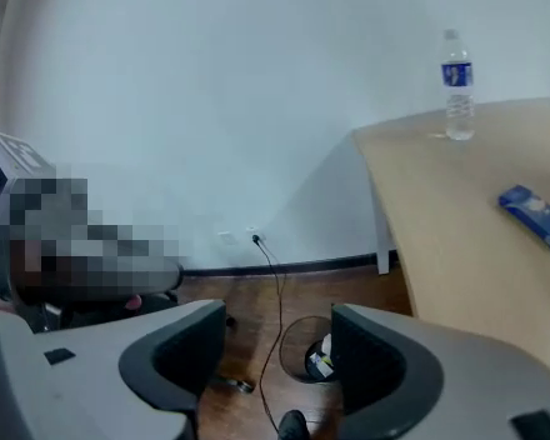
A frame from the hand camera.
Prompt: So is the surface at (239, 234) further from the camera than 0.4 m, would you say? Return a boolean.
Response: true

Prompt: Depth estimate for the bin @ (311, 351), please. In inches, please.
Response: approximately 29.5 in

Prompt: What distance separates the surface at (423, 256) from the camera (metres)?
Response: approximately 0.171 m

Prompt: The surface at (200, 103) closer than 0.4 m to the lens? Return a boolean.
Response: false

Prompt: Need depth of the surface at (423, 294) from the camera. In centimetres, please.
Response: approximately 14.5 cm

